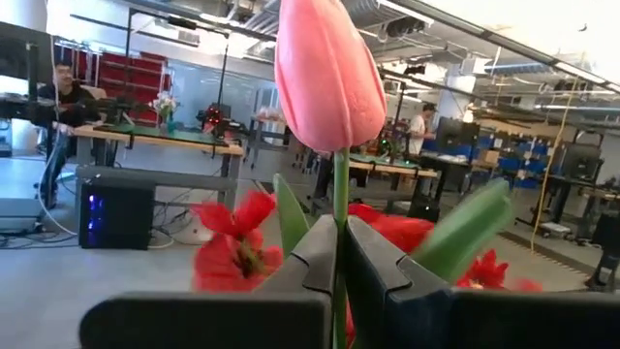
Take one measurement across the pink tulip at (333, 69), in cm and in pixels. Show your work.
Actual size ≈ 2.9 cm
Opposite edges: (276, 82), (373, 61)
Size in the image = sqrt((373 - 276)^2 + (82 - 61)^2) = 99 px
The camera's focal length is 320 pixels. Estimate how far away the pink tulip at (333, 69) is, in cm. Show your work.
Distance = focal length * actual size / size in the image = 320 * 2.9 / 99 = 9.4 cm
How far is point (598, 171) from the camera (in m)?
4.80
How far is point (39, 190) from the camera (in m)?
2.75
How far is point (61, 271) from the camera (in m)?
2.11
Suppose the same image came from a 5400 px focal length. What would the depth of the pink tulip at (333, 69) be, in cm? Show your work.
Distance = focal length * actual size / size in the image = 5400 * 2.9 / 99 = 158.2 cm
